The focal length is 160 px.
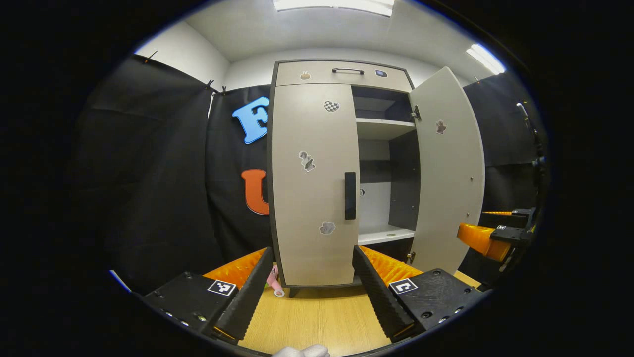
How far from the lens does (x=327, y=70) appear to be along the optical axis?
0.418m

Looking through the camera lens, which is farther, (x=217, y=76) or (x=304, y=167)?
(x=217, y=76)

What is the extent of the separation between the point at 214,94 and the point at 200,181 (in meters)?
0.713

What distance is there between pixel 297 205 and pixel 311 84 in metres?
0.423

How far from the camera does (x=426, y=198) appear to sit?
40.8 cm

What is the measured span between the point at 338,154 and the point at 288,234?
0.296 m

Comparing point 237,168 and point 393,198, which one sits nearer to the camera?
point 393,198

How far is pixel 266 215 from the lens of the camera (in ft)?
2.884

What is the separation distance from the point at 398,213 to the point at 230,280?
0.708 m

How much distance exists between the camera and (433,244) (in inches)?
13.46

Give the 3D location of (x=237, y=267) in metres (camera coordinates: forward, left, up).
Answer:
(0.094, 0.060, -0.077)

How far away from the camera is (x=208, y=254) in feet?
2.213

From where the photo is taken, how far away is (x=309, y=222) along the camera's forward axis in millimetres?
434

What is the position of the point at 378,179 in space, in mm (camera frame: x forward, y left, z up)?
(722, -300, 6)

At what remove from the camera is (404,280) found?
6.5 cm

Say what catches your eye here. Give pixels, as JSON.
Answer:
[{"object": "light wooden desk", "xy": [317, 322]}]

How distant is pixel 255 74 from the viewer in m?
1.143

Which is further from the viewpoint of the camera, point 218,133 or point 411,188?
point 218,133
